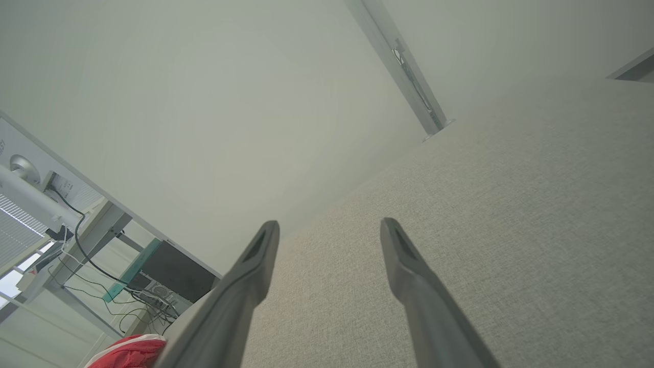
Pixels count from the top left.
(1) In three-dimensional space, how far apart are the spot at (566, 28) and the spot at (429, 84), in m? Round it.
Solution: About 0.36 meters.
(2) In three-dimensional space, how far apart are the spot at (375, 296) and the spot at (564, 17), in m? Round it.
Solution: About 0.84 meters.
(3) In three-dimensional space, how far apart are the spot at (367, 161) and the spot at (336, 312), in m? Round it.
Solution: About 0.58 meters.
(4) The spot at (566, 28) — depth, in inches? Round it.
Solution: 24 inches.
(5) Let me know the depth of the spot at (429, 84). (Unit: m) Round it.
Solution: That's 0.68 meters.
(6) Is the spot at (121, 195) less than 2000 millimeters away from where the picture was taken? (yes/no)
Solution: yes
